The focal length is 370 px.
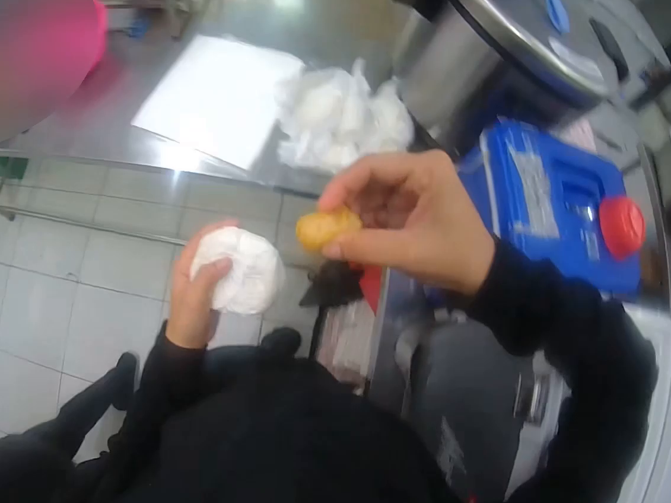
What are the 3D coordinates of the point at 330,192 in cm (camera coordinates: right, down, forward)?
(-0.3, -3.4, 21.0)

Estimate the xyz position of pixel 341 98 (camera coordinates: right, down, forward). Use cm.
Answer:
(2.0, -26.5, 59.8)

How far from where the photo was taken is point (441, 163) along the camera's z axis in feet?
0.647

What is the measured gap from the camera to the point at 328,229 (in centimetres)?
21.2

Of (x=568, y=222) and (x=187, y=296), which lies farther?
(x=568, y=222)

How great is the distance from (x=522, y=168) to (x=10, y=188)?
187.4 cm

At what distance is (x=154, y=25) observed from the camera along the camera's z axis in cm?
61.5

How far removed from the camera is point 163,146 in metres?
0.607

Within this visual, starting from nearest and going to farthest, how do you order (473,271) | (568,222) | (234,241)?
(473,271), (234,241), (568,222)

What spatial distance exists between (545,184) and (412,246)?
1.086 ft

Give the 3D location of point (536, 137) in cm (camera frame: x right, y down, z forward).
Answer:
(28.7, -15.2, 43.5)

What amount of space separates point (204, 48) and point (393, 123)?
1.411 ft

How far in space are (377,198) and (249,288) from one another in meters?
0.154

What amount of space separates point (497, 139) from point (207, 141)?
0.487m

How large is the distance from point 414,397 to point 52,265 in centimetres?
147.6

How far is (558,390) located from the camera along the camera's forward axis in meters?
0.275

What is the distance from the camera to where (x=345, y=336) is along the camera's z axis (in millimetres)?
1272

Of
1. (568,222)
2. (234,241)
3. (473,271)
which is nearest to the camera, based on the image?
(473,271)

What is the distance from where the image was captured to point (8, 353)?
3.513ft

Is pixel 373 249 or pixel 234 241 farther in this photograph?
pixel 234 241

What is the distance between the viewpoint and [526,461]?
271 mm

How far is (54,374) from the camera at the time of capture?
110.6 centimetres
